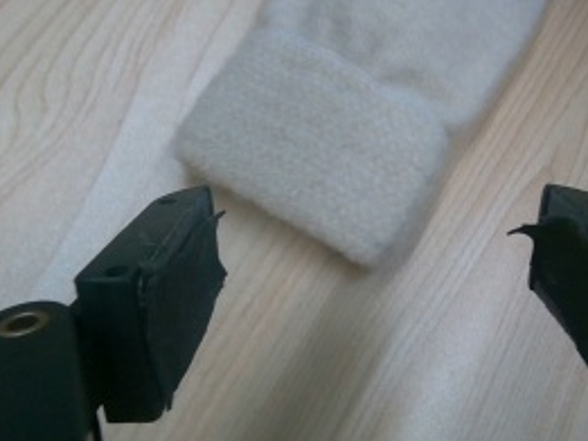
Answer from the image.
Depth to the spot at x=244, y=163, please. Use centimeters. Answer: 14.3
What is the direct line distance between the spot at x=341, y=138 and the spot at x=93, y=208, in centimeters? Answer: 7.6
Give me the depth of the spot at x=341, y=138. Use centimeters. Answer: 14.4
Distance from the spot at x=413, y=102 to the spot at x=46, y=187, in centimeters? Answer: 11.3
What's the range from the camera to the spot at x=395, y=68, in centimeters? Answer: 15.0
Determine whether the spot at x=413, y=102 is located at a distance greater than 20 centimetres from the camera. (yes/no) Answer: no
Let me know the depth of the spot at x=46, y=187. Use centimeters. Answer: 15.2
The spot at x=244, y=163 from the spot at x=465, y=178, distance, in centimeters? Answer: 7.6
